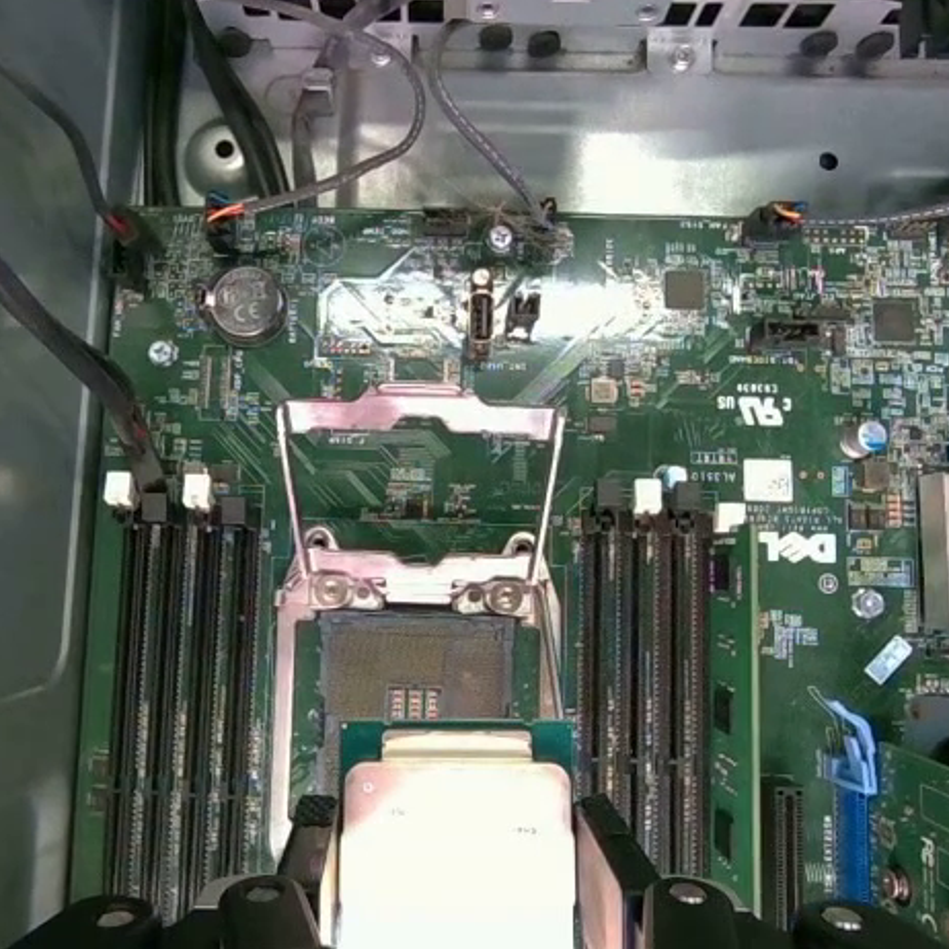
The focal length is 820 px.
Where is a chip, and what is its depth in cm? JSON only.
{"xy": [685, 286], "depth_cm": 22.8}
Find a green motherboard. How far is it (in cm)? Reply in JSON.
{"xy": [711, 502], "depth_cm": 21.8}
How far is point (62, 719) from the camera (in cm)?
21.4
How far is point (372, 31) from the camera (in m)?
0.249
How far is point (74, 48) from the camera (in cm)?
21.0
